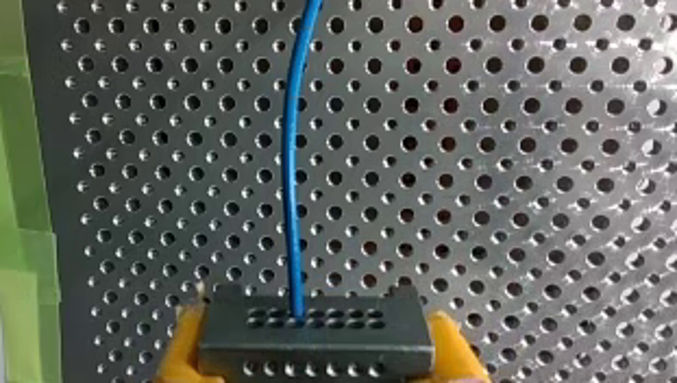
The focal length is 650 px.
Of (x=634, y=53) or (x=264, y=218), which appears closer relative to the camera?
(x=634, y=53)

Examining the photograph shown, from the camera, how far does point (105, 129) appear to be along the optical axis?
0.373m

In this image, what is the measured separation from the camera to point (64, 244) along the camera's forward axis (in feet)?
1.289

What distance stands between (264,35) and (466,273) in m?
0.170

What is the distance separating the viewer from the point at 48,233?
0.392 m

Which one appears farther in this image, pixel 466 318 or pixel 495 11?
pixel 466 318

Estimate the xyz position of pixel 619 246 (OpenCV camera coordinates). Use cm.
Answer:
(14.9, 3.0, 35.5)

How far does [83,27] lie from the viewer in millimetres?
364

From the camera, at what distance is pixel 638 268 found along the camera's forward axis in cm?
35.6

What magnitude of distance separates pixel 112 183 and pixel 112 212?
17 mm

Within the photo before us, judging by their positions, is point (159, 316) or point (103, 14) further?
point (159, 316)

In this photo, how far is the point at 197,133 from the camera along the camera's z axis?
0.371 m

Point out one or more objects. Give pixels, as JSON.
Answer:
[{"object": "connector", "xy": [316, 334]}]

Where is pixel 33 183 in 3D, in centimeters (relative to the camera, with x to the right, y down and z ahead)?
(-18.2, -0.5, 38.6)

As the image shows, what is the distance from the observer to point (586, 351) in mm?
370

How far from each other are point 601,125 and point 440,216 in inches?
3.67

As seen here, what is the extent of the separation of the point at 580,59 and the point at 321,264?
17.3 centimetres

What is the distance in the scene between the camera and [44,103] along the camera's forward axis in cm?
37.3
